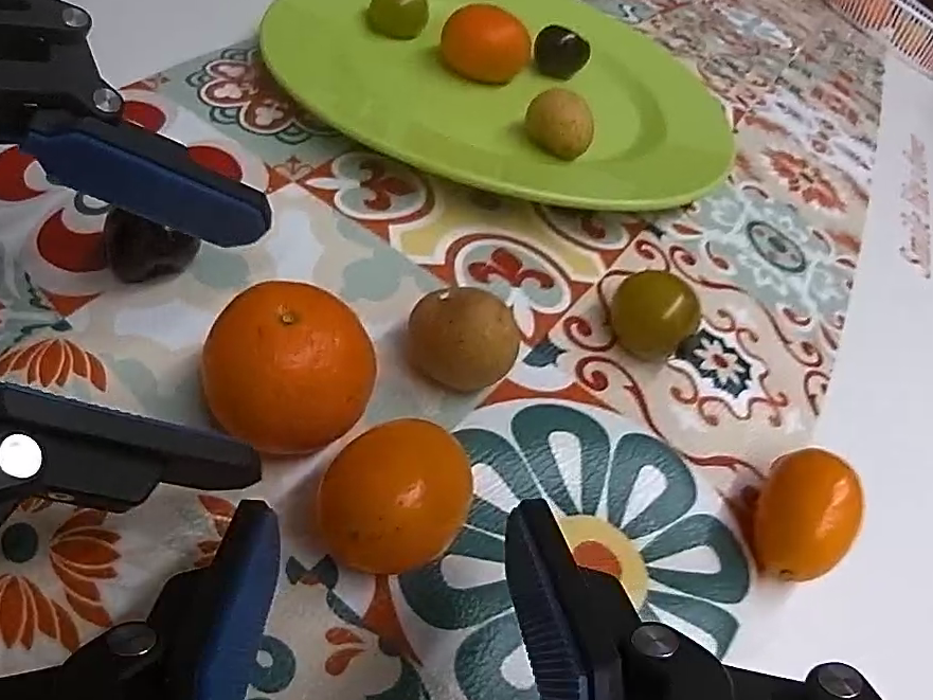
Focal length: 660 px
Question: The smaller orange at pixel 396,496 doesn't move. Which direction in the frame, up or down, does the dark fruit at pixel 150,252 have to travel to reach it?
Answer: down

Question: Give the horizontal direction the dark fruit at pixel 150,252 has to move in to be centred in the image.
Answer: right

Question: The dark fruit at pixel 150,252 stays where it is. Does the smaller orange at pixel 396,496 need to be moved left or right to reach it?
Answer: left

